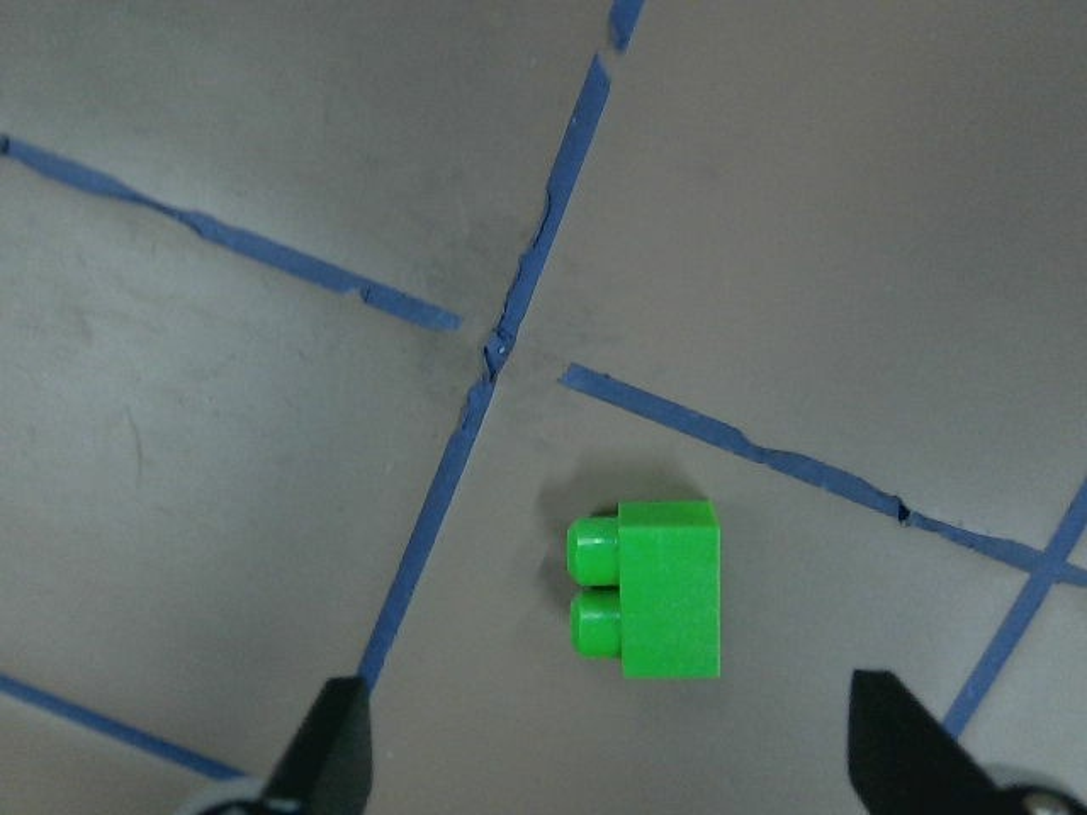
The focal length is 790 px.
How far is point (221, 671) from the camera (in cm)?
35.3
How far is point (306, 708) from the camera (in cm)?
35.4
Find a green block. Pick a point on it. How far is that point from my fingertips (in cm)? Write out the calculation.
Where the fingertips would meet: pixel (607, 697), depth ~ 16.0 cm
Green block: pixel (656, 588), depth ~ 29.2 cm
Ahead = object depth - fingertip depth = 29.2 - 16.0 = 13.2 cm
Right of the fingertips ~ 2.7 cm
Down from the fingertips ~ 0.9 cm
Distance = sqrt(ahead**2 + right**2 + down**2) = sqrt(13.2**2 + 2.7**2 + 0.9**2) = 13.5 cm
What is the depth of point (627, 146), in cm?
29.0
